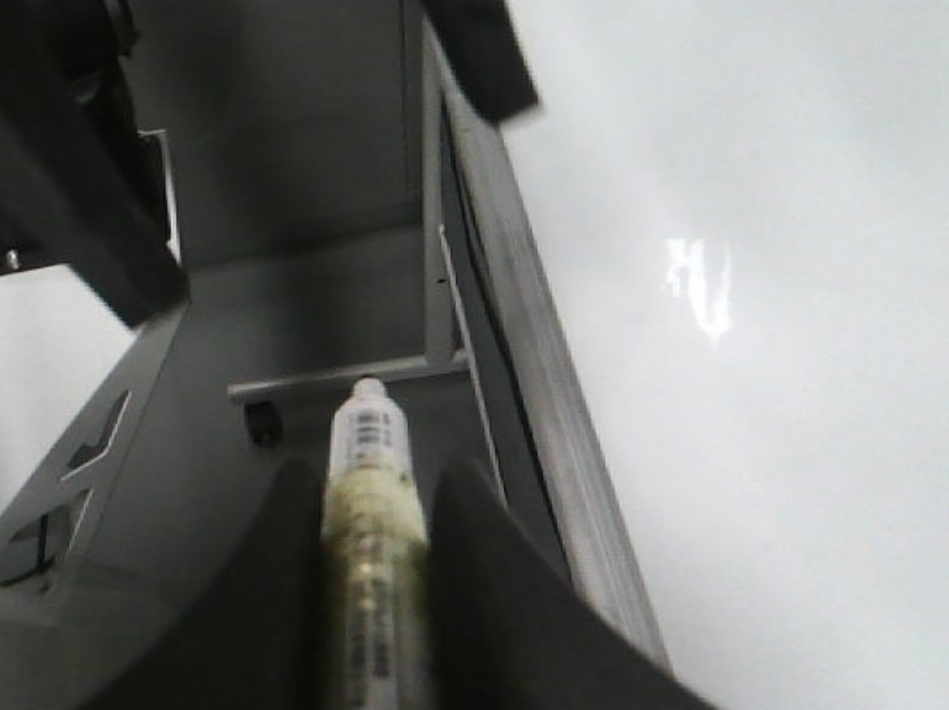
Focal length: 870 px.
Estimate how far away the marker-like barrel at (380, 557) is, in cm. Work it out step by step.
Real size ≈ 1.1 cm
Edges: (325, 560), (426, 555)
Size in the image = sqrt((426 - 325)^2 + (560 - 555)^2) = 101 px
Distance = focal length * real size / size in the image = 870 * 1.1 / 101 = 9.5 cm
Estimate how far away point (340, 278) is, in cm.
149.3
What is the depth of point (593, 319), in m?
0.294
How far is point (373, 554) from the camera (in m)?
0.094
